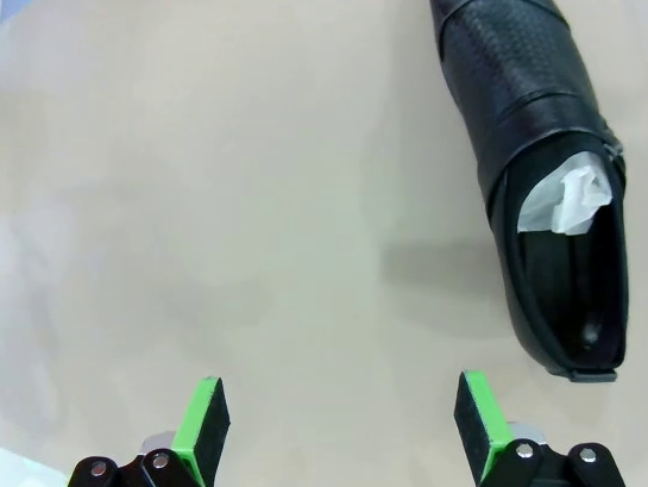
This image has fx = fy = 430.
Question: How much farther from the camera is pixel (x=321, y=293) than pixel (x=514, y=232)? Tell me briefly.
Answer: Depth difference is 5.0 in.

Question: How much farther from the camera is pixel (x=77, y=424) than pixel (x=337, y=378)? Tell me briefly.
Answer: Depth difference is 4.6 in.

Question: How much farther from the camera is pixel (x=95, y=220) than pixel (x=591, y=463)? Tell me briefly.
Answer: Depth difference is 11.1 in.

Question: What distance is pixel (x=438, y=18) from the camera at? Tell me briefly.
Answer: Around 8.8 in.

Question: Work out how far pixel (x=95, y=220) is from pixel (x=337, y=378). Tell me briefly.
Answer: ~10.1 in

